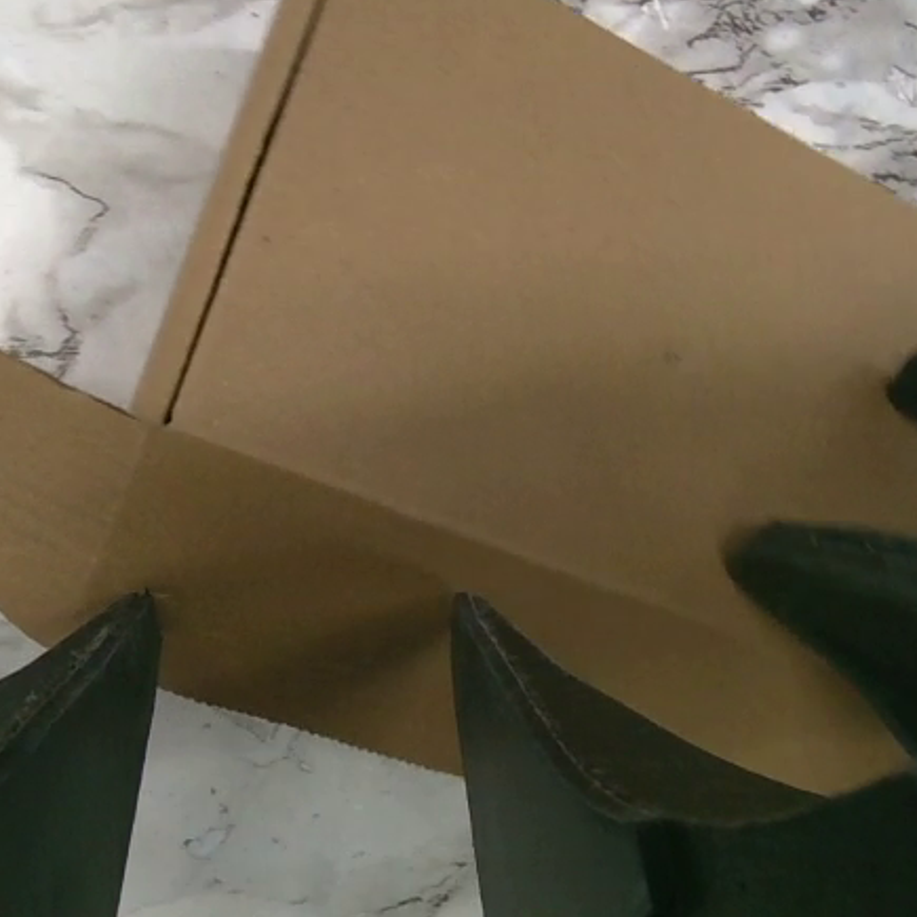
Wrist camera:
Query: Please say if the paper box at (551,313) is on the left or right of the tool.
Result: right
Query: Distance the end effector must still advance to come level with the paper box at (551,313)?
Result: 0.040m
